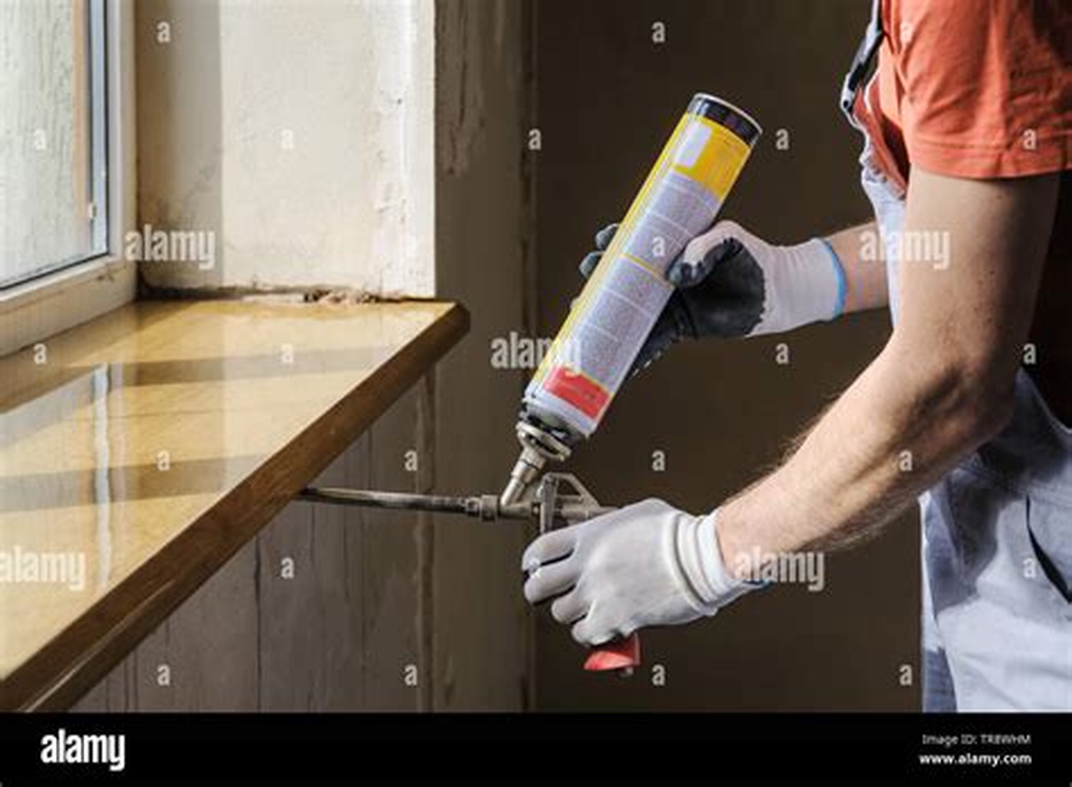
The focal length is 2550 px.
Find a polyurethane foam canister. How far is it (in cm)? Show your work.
Pixel: (641, 265)
Endpoints: (550, 424), (731, 107)
Apparent span = √((731 − 550)² + (424 − 107)²) = 365 px
True span ≈ 26.7 cm
Distance = focal length × true span ÷ apparent span = 2550 × 26.7 ÷ 365 = 186.5 cm
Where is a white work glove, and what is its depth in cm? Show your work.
Pixel: (740, 288)
Endpoints: (584, 274), (844, 281)
Apparent span = √((844 − 584)² + (281 − 274)²) = 260 px
True span ≈ 21.9 cm
Distance = focal length × true span ÷ apparent span = 2550 × 21.9 ÷ 260 = 214.8 cm
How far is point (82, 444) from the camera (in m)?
1.73
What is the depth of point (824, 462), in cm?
172.4
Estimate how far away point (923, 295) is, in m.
1.61
